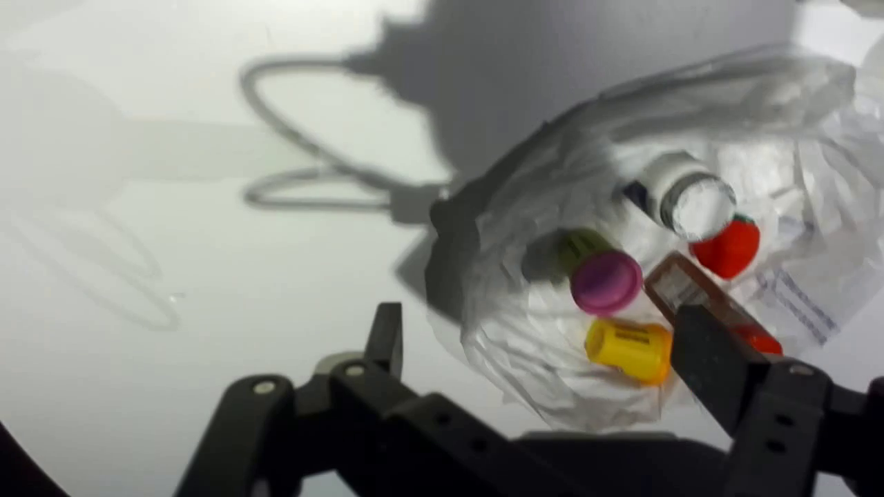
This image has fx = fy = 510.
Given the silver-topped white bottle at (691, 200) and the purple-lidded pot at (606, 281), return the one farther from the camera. the purple-lidded pot
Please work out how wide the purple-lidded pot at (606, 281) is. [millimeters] 51 mm
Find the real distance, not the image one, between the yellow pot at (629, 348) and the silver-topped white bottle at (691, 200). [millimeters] 153 mm
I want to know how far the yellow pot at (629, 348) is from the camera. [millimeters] 408 mm
